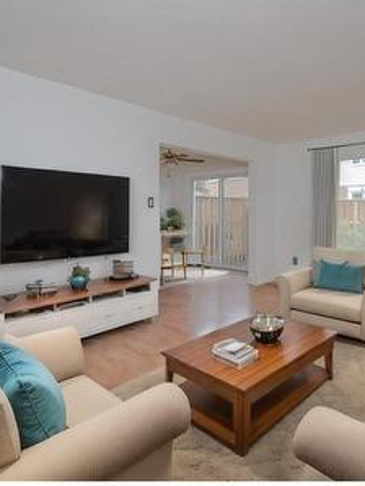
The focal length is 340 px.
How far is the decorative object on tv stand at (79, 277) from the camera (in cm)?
320.9
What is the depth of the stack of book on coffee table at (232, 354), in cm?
204.1
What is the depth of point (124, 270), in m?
3.617
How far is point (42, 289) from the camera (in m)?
2.957
